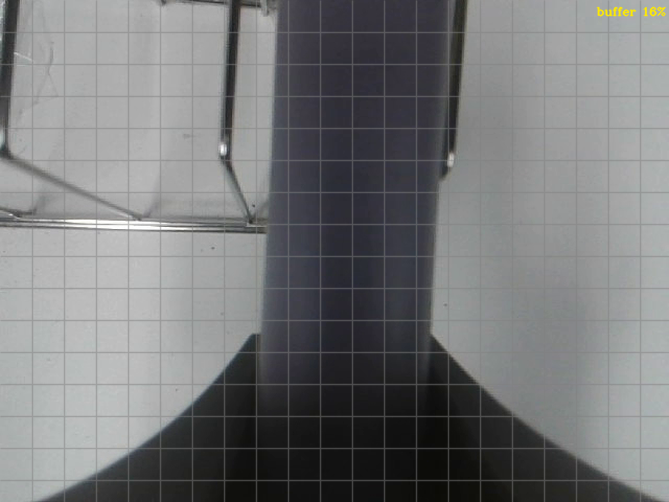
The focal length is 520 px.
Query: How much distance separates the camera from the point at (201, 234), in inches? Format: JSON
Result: {"result_in": 7.8}
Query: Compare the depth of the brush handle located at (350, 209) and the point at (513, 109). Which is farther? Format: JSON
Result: {"result": "point at (513, 109)"}
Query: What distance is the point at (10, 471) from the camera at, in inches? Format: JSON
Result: {"result_in": 7.4}
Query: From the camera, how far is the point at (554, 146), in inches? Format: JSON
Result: {"result_in": 8.5}
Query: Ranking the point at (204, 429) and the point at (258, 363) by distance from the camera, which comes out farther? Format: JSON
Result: {"result": "point at (258, 363)"}
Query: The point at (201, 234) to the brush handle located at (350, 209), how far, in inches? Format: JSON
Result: {"result_in": 4.7}
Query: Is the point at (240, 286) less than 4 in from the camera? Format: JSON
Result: {"result": false}
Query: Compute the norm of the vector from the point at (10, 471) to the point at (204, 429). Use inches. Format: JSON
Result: {"result_in": 6.1}
